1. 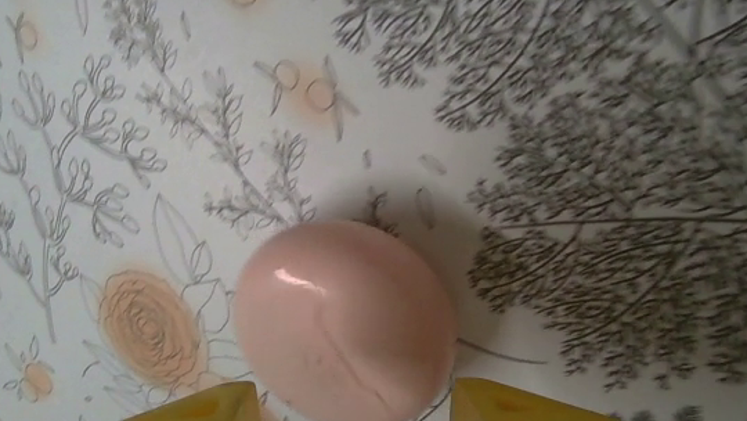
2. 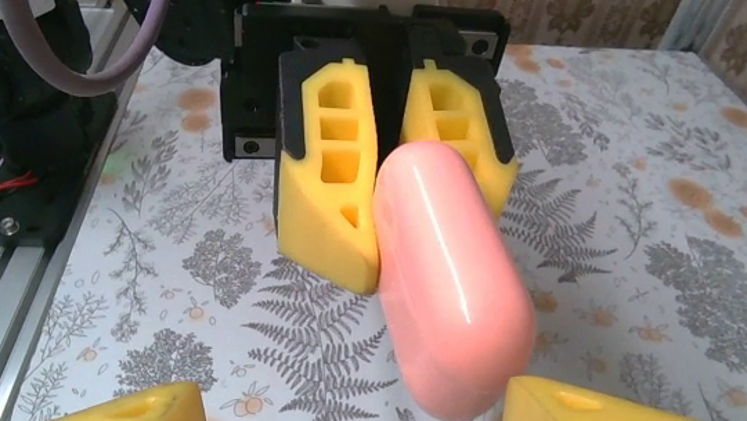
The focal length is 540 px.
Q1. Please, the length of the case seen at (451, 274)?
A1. 6 centimeters

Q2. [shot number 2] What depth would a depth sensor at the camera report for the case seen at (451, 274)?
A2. 10 centimeters

